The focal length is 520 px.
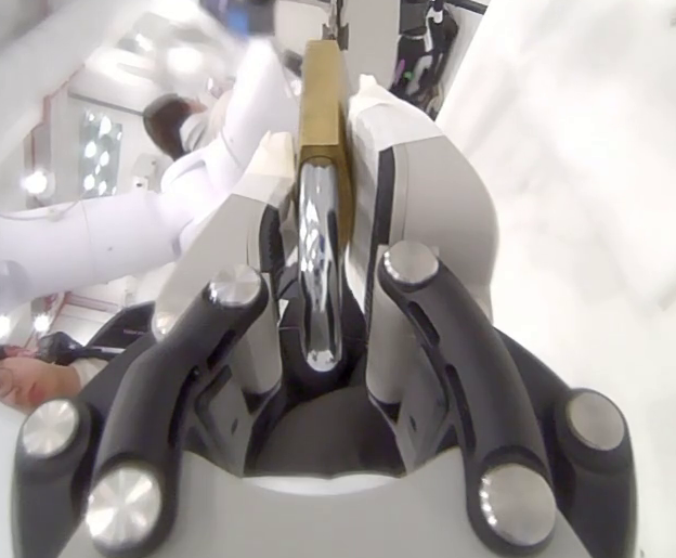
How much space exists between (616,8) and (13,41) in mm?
5887

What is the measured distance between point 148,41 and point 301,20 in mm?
5987

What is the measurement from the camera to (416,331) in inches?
3.43

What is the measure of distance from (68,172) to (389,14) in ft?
21.010

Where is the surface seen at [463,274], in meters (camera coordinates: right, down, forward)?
(0.024, -0.001, 0.102)

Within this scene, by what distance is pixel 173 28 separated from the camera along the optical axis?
5185mm

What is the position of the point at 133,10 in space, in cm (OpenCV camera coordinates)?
(-223.9, -286.2, 519.1)

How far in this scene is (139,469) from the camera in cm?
6.8

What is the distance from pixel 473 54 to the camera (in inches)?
21.05

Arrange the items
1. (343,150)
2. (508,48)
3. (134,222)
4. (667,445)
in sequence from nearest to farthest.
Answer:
(343,150), (667,445), (508,48), (134,222)

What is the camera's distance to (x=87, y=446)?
7.7 cm

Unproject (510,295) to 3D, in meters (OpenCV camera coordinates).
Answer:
(0.126, 0.012, 0.389)

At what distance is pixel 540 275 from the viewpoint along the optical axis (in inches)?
13.91

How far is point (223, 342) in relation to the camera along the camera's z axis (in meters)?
0.086

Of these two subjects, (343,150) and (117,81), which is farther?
(117,81)

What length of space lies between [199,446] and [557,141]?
343 millimetres

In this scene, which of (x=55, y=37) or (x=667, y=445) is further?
(x=55, y=37)

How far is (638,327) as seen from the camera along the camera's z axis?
26.5 cm

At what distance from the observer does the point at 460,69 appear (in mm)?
561

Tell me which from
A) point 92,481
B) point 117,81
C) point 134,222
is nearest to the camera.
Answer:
point 92,481

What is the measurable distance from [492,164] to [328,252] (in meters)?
0.374

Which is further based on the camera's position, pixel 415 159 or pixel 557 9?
pixel 557 9

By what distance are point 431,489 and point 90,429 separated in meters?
0.047
